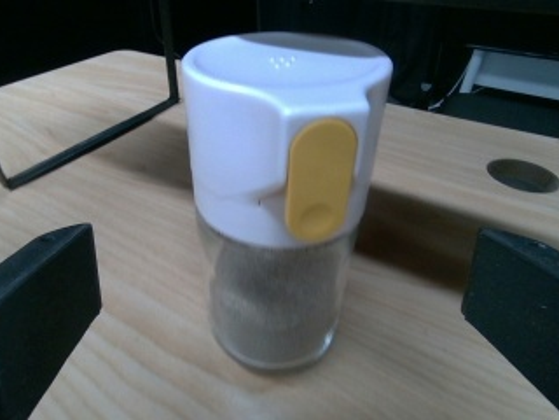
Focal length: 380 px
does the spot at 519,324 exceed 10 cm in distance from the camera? nope
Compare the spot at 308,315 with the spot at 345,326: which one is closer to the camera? the spot at 308,315
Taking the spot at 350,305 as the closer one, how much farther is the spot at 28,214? 3.9 cm
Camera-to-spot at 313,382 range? 15.4 cm
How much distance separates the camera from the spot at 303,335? 14.1 cm
